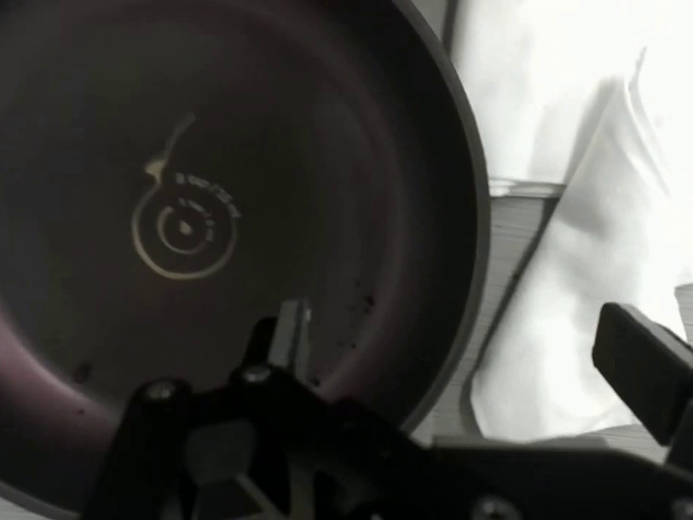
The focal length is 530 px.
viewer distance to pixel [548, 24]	288 millimeters
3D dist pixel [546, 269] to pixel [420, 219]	82 millimeters
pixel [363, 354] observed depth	323 millimeters
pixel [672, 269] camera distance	313 millimeters
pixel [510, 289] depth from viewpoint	333 millimeters
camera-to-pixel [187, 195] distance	305 millimeters
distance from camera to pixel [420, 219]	308 millimeters
